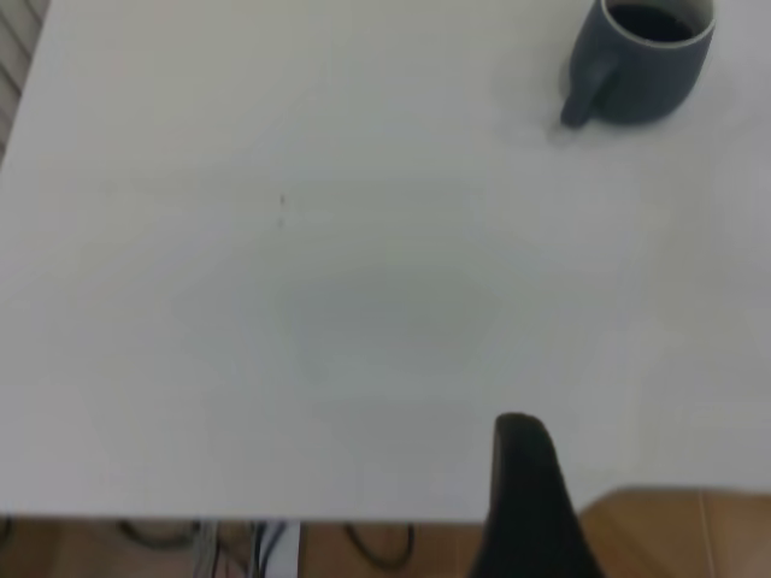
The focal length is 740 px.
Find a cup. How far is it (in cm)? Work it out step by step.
Location: (639, 57)
Opposite edges: (570, 63), (702, 63)
Span in the image = 702 - 570 = 132 px
True span ~ 9.0 cm
Depth = focal length * true span / span in the image = 740 * 9.0 / 132 = 50.5 cm
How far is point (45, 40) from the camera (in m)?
0.634
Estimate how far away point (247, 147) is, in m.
0.578
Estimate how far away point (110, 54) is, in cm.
62.3
